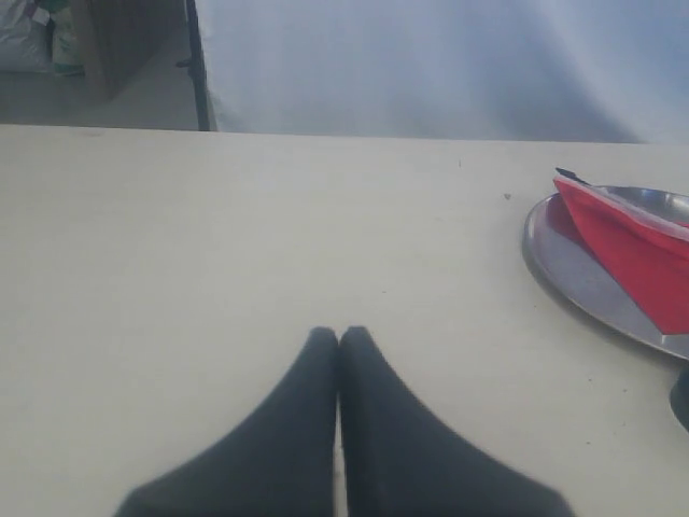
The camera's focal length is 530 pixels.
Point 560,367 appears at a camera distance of 37.2cm.
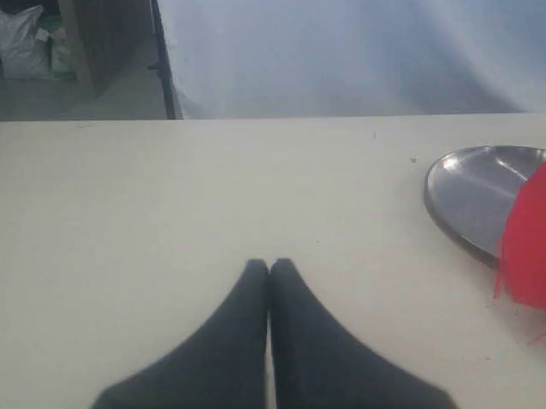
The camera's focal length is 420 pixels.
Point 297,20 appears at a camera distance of 88.7cm.
